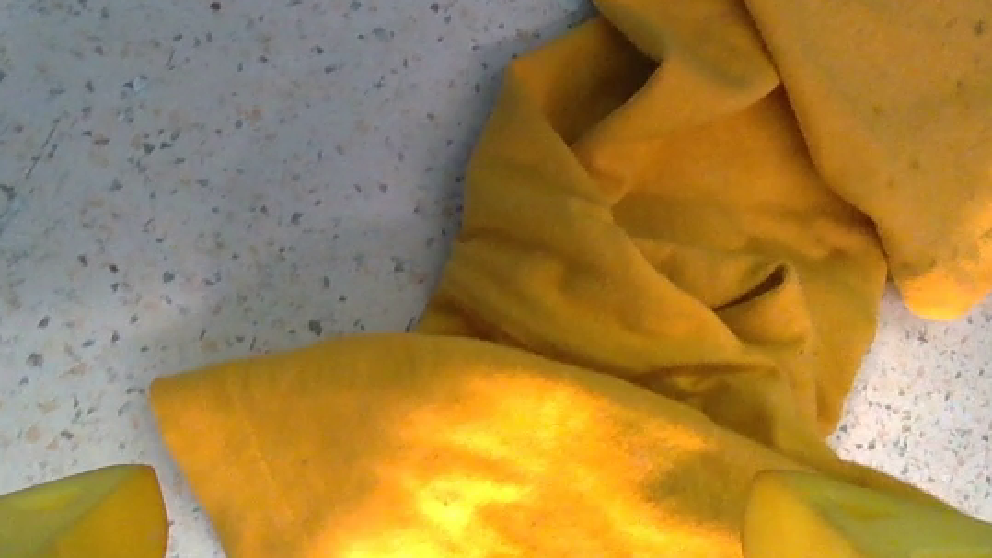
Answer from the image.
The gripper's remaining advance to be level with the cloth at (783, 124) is 5.2 in.
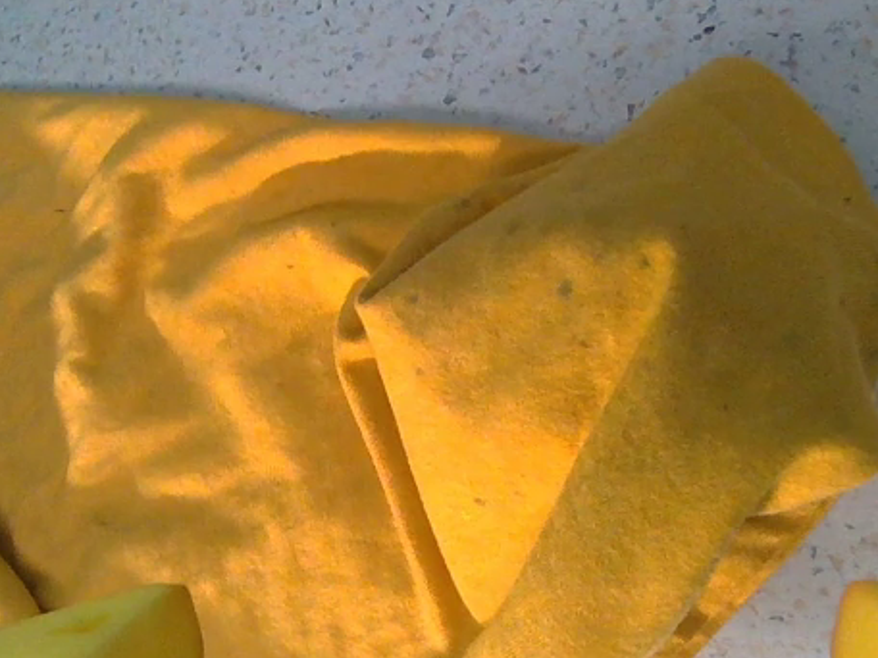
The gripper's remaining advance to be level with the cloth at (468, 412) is 2.5 in.
